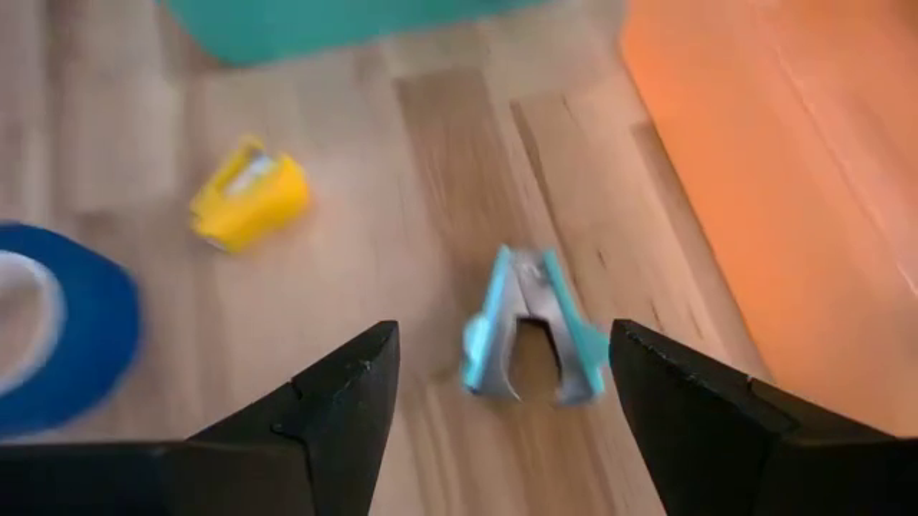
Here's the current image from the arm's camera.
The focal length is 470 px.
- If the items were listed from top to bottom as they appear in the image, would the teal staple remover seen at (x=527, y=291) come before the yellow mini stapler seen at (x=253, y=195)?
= no
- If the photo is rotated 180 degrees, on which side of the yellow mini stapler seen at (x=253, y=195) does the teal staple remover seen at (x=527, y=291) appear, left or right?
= left
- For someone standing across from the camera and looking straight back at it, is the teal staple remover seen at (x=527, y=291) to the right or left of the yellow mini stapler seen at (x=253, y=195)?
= left
